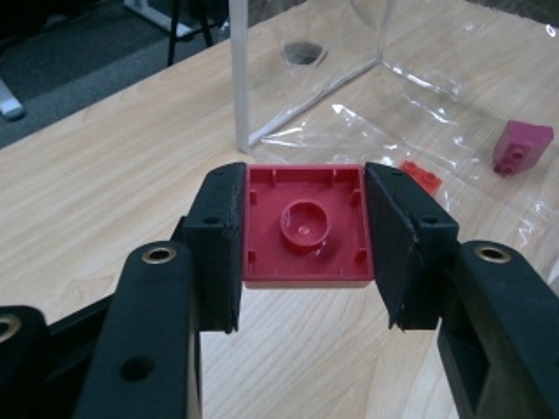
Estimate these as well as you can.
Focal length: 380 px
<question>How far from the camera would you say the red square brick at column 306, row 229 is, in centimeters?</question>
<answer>The red square brick at column 306, row 229 appears at a camera distance of 10.7 cm.</answer>
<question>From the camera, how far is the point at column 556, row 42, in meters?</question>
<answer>The point at column 556, row 42 sits 0.439 m from the camera.</answer>
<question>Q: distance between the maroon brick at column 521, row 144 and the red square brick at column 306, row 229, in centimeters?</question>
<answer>The actual distance between the maroon brick at column 521, row 144 and the red square brick at column 306, row 229 is close to 25.4 cm.</answer>
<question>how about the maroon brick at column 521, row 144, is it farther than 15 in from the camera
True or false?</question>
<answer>false</answer>
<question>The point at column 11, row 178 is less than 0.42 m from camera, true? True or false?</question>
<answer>true</answer>
